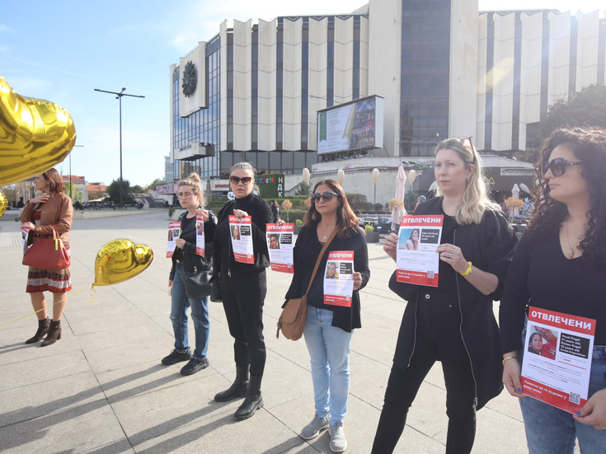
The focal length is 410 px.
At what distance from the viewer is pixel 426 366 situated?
224cm

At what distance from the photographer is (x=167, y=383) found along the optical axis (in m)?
3.91

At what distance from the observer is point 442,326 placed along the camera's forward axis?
213 cm

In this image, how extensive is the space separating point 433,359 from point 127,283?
7651 millimetres

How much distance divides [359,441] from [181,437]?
4.16 feet

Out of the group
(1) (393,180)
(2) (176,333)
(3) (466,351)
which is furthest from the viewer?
(1) (393,180)

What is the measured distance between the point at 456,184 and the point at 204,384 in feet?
9.61

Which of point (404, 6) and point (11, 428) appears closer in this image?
point (11, 428)

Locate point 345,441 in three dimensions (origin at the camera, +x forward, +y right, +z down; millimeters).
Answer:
(2781, 288, 1460)

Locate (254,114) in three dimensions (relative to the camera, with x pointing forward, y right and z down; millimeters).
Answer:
(52856, -6159, -14332)

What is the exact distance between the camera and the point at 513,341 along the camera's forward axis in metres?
1.84

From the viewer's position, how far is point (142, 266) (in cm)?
400

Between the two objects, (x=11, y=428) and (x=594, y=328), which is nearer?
(x=594, y=328)

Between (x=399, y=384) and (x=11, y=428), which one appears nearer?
(x=399, y=384)

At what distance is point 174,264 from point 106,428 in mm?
1579

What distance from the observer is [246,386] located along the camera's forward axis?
142 inches

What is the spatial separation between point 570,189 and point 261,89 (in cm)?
5370

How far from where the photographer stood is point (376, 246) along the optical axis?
15.5 meters

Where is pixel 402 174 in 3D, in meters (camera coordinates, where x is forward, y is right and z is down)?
(17.04, 4.21, -2.22)

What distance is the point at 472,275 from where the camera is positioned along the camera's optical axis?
203 cm

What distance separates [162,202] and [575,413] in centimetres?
6660

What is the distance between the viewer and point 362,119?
4223cm

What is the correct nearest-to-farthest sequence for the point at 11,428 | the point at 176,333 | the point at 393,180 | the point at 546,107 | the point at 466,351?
the point at 466,351 → the point at 11,428 → the point at 176,333 → the point at 393,180 → the point at 546,107
